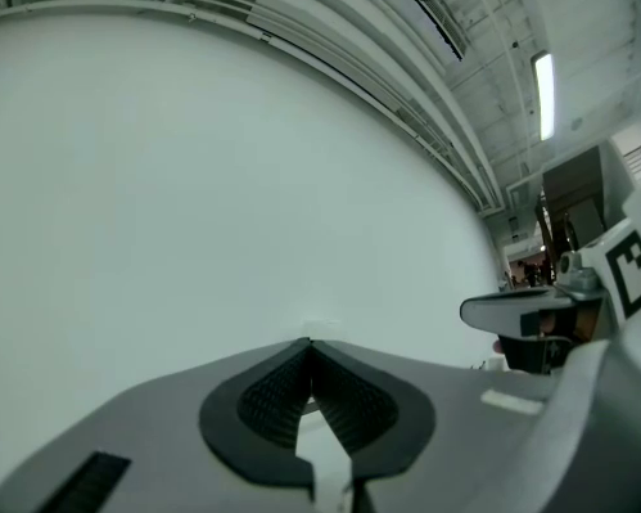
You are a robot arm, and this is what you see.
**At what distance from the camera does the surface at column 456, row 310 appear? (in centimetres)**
111.6

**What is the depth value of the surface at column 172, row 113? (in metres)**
0.366

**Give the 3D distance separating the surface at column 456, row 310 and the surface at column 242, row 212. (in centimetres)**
134.6

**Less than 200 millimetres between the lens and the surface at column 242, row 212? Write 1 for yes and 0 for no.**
0

